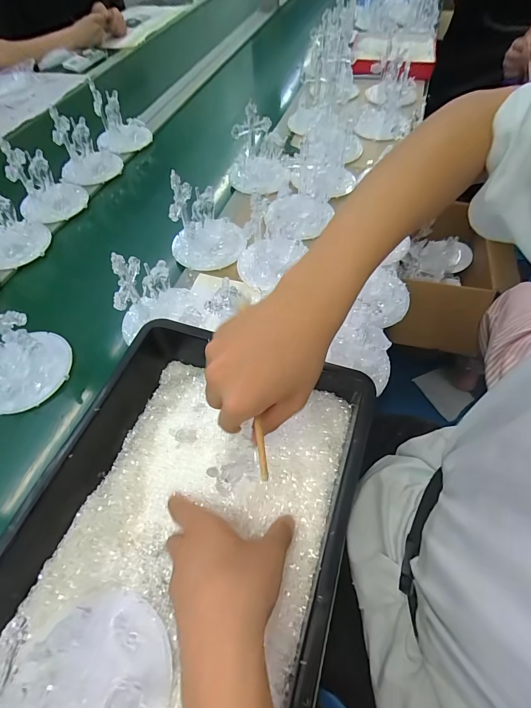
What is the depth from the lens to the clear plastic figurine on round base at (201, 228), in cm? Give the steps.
Edges: (172, 170), (232, 264)
Physical span across the view ≈ 18.7 cm
Span in the image = √((232 − 172)² + (264 − 170)²) = 112 px
Focal length ≈ 340 px
Depth = focal length × physical span / span in the image = 340 × 18.7 / 112 = 56.8 cm
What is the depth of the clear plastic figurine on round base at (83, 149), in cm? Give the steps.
Edges: (50, 109), (113, 178)
Physical span across the view ≈ 20.3 cm
Span in the image = √((113 − 50)² + (178 − 109)²) = 93 px
Depth = focal length × physical span / span in the image = 340 × 20.3 / 93 = 74.2 cm
